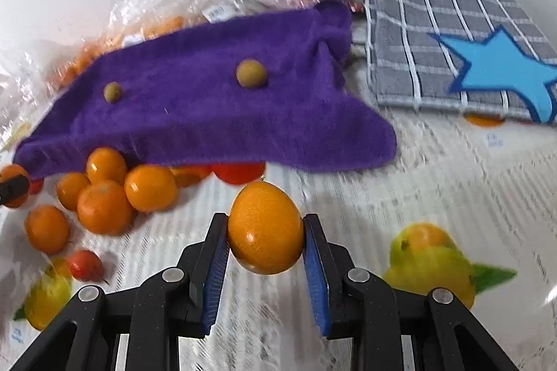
<question>Counting items across the picture from one side, which side, left or right, should you count from for the small red fruit @ (85, 264) to be counted before the smaller orange @ (264, 227)?
1: left
2: right</question>
<answer>1: left</answer>
<question>When the blue star @ (466, 43) is spotted after the small red fruit @ (85, 264) during a straight side-to-side glance across the photo, toward which side, left or right, is the glance moving?
1: left
2: right</question>
<answer>2: right</answer>
<question>If y grows downward from the top of the photo, does the small red fruit @ (85, 264) have a smaller y than the blue star @ (466, 43)?
1: yes
2: no</question>
<answer>2: no</answer>
<question>A laser rangefinder at the camera fires one pulse that strikes both the small red fruit @ (85, 264) and the blue star @ (466, 43). Does the reflection off the small red fruit @ (85, 264) come back earlier?
1: no
2: yes</question>
<answer>2: yes</answer>
<question>Someone directly in front of the camera, looking back at it, wants to face the blue star @ (466, 43). Should they turn right or left?
1: left
2: right</question>
<answer>1: left</answer>
